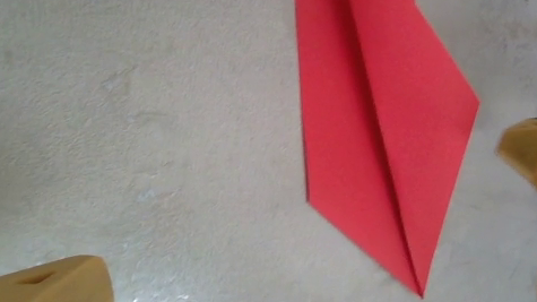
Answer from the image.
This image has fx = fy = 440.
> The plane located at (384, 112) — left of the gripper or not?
No.
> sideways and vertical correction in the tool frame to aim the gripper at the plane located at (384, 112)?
Right by 0.031 m, down by 0.023 m.
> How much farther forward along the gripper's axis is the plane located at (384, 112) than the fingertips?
0.121 m.
